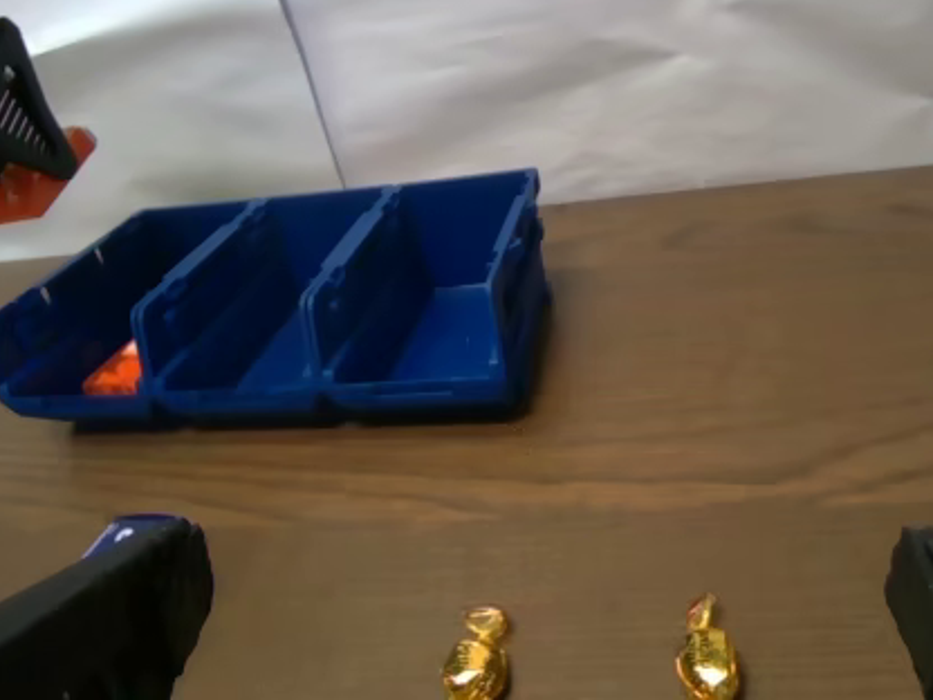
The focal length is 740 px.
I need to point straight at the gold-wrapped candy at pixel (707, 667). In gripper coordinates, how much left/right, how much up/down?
Go 5 cm right and 15 cm down.
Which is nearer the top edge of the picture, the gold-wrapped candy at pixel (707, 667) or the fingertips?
The fingertips are nearer the top of the picture than the gold-wrapped candy at pixel (707, 667).
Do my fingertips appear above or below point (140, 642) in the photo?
In the photo, the fingertips are above point (140, 642).
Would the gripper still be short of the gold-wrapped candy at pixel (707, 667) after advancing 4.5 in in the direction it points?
No
